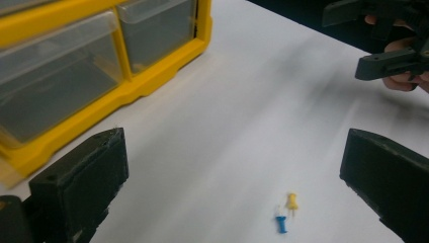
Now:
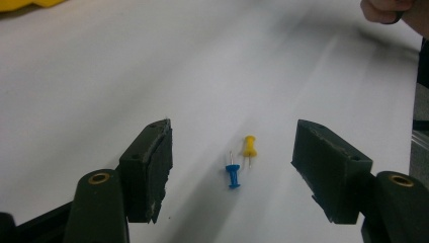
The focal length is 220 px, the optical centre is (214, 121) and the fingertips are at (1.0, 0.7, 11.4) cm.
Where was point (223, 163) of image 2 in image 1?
[273, 214]
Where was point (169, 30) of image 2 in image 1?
[227, 106]
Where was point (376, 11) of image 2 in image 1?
[395, 83]
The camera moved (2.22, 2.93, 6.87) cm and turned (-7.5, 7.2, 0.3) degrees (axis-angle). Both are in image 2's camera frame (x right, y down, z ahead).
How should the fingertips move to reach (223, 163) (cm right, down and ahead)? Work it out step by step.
Same point in image 1: (273, 214)
Lens distortion: small
With the camera's turn undone = (273, 214) rotated by (7.5, -7.2, -0.3) degrees = (243, 180)
Parallax in x = 243 - 223 = 20 px
Pixels from centre = 243 - 214 = 29 px
Depth = (focal length * move right - pixels from centre * move ahead) / parallax = (220 * 2.22 - 29 * 6.87) / 20 = (488.4 - 199.23) / 20 = 289.17 / 20 = 14.5 cm
Right of the camera = (x - centre x) * depth / focal length = (223 - 214) * 14.5 / 220 = 0.6 cm
Down from the camera = (y - centre y) * depth / focal length = (163 - 121) * 14.5 / 220 = 2.8 cm
From the fingertips = (right, down, depth) - fingertips = (0.6, 2.8, 14.5) - (1.0, 0.7, 11.4) = (-0.4, 2.1, 3.1) cm
Is that point where the fingertips would close? no
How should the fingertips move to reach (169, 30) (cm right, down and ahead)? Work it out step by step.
Same point in image 1: (227, 106)
Lens distortion: small
With the camera's turn undone = (227, 106) rotated by (7.5, -7.2, -0.3) degrees = (199, 77)
Parallax in y = 77 - 30 = 47 px
Pixels from centre = 77 - 121 = -44 px
Depth = (focal length * move down - pixels from centre * move ahead) / parallax = (220 * 2.93 - (-44) * 6.87) / 47 = (644.6 - (-302.28)) / 47 = 946.88 / 47 = 20.1 cm
Right of the camera = (x - centre x) * depth / focal length = (169 - 214) * 20.1 / 220 = -4.1 cm
Down from the camera = (y - centre y) * depth / focal length = (30 - 121) * 20.1 / 220 = -8.3 cm
From the fingertips = (right, down, depth) - fingertips = (-4.1, -8.3, 20.1) - (1.0, 0.7, 11.4) = (-5.1, -9.0, 8.7) cm
Is that point where the fingertips would close? no
